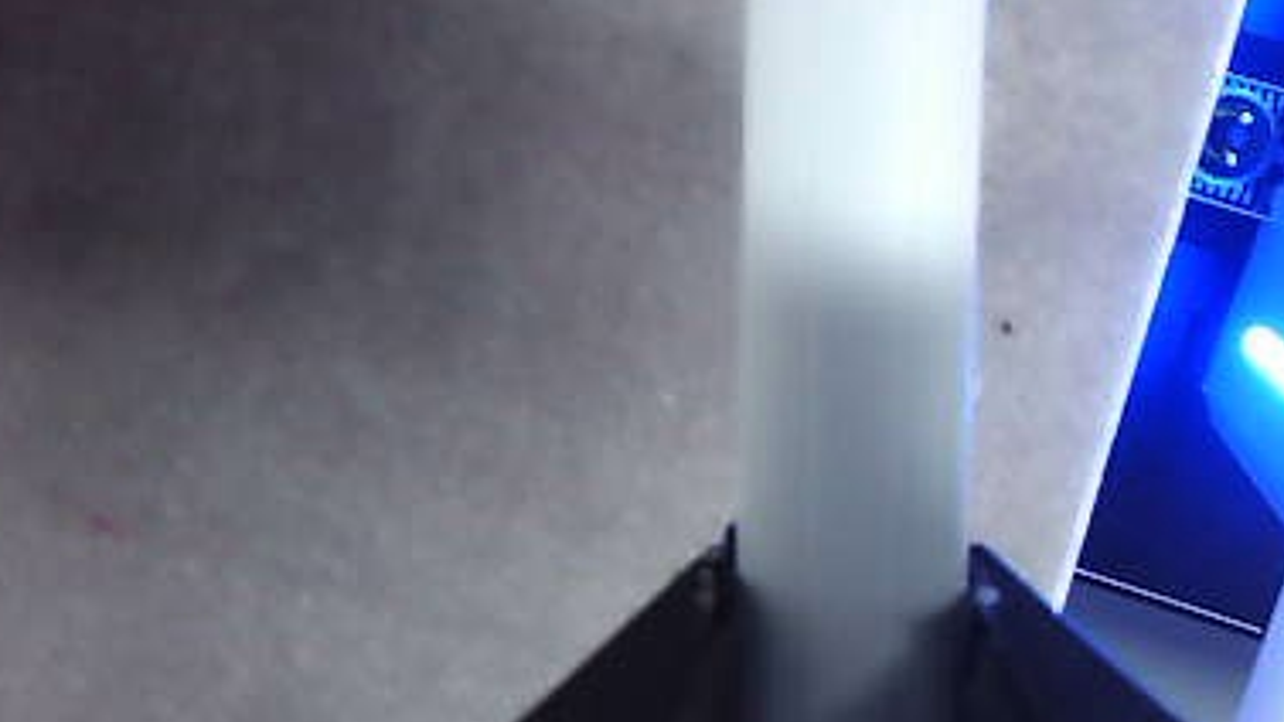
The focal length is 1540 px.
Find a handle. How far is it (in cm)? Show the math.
Location: (856, 151)
Edge pixels: (744, 282), (976, 287)
Apparent span = sqrt((976 - 744)^2 + (287 - 282)^2) = 232 px
Physical span ≈ 1.7 cm
Distance = focal length * physical span / apparent span = 1540 * 1.7 / 232 = 11.3 cm
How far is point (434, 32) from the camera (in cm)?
23.3
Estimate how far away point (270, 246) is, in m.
0.236
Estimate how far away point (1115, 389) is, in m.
0.242
